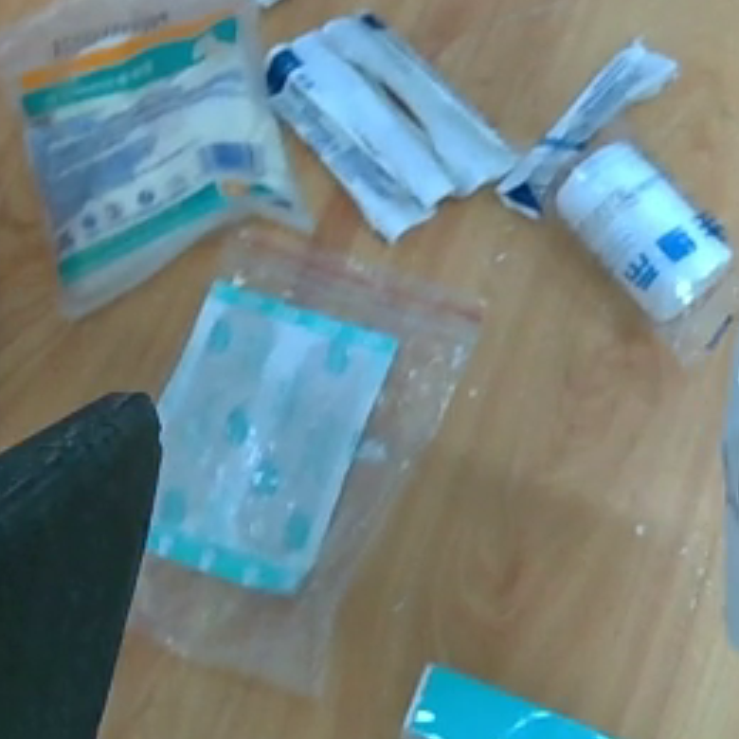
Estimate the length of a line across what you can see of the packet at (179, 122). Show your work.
Real size: about 8.1 cm
Edges: (33, 164), (266, 98)
Apparent size = sqrt((266 - 33)^2 + (164 - 98)^2) = 242 px
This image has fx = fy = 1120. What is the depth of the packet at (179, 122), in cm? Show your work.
Depth = focal length * real size / apparent size = 1120 * 8.1 / 242 = 37.5 cm
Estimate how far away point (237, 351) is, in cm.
35.9
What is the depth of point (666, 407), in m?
0.353
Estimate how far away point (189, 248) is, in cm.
37.4
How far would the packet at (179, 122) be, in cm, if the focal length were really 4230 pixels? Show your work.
Depth = focal length * real size / apparent size = 4230 * 8.1 / 242 = 141.6 cm
